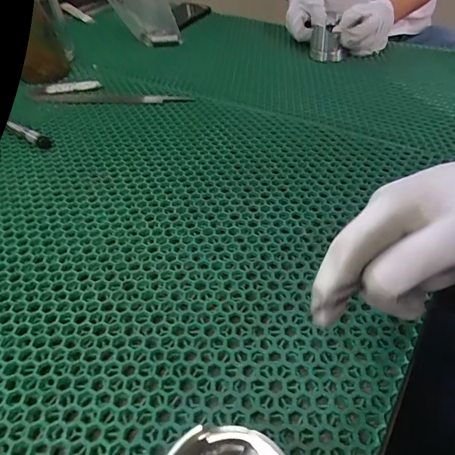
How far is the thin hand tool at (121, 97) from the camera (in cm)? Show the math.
Edge pixels: (30, 96), (192, 99)
True size parallel to the image plane ~ 23.3 cm
Apparent size = sqrt((192 - 30)**2 + (99 - 96)**2) = 162 px
Focal length ~ 360 px
Distance = focal length * true size / apparent size = 360 * 23.3 / 162 = 51.8 cm
